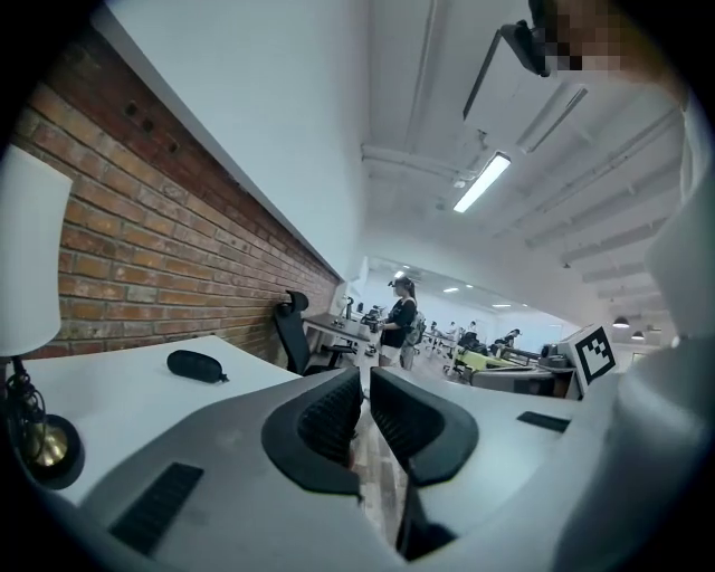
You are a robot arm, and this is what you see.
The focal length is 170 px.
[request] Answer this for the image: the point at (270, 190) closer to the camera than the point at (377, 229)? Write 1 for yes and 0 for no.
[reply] 1
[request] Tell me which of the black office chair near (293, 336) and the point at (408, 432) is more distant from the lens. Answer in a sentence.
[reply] Of the black office chair near (293, 336) and the point at (408, 432), the more remote from the camera is the black office chair near (293, 336).
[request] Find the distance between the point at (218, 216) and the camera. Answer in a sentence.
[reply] Seen from the camera, the point at (218, 216) lies at a depth of 0.56 meters.
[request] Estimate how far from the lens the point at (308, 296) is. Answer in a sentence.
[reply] Looking through the camera, the point at (308, 296) is about 1.92 meters away.
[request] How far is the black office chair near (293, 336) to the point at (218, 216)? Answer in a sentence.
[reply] The direct distance between the black office chair near (293, 336) and the point at (218, 216) works out to 0.91 meters.
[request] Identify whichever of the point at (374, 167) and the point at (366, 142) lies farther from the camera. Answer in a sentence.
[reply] From the camera's viewpoint, the farther of the point at (374, 167) and the point at (366, 142) is the point at (374, 167).
